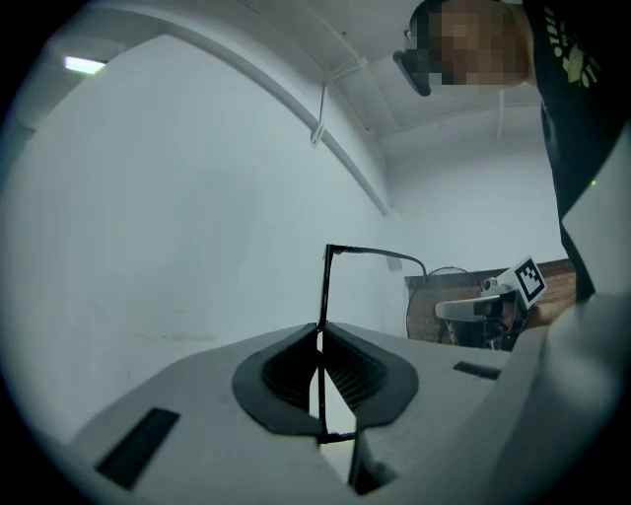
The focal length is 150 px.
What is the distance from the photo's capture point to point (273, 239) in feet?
1.709

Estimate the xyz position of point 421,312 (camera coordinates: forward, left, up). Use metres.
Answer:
(1.402, -1.174, -0.699)

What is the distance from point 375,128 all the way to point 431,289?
2.198 m

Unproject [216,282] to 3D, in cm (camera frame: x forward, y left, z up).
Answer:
(36.0, 27.7, -9.0)

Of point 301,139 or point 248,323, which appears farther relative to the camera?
point 301,139

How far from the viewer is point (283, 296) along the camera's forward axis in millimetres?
524

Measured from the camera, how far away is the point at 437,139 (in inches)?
55.84

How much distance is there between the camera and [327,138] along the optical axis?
85.2cm

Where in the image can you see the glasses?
(324, 286)

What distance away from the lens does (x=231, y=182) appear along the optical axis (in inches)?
16.27

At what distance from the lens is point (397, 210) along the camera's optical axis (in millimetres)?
1725

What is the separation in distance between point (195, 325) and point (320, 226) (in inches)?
25.11

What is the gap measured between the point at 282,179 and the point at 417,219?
162.9cm

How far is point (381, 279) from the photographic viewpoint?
4.437ft

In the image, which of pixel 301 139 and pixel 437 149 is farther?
pixel 437 149

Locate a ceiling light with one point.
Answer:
(85, 66)

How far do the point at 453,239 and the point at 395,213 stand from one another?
72.4cm

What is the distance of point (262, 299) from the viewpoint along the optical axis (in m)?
0.460

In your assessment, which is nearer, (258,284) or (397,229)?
(258,284)
